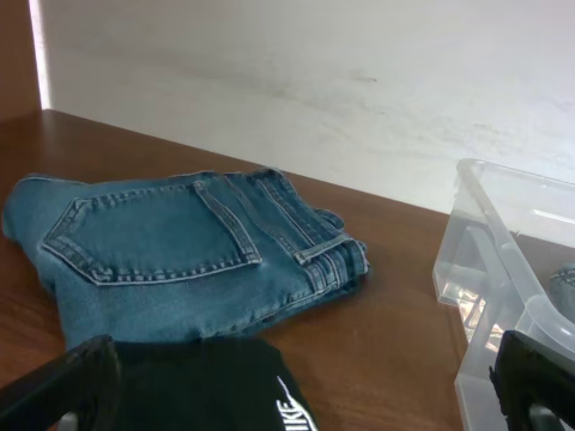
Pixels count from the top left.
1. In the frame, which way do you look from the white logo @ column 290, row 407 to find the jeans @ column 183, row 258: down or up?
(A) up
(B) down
(A) up
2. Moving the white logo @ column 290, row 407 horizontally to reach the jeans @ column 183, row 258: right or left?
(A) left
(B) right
(A) left
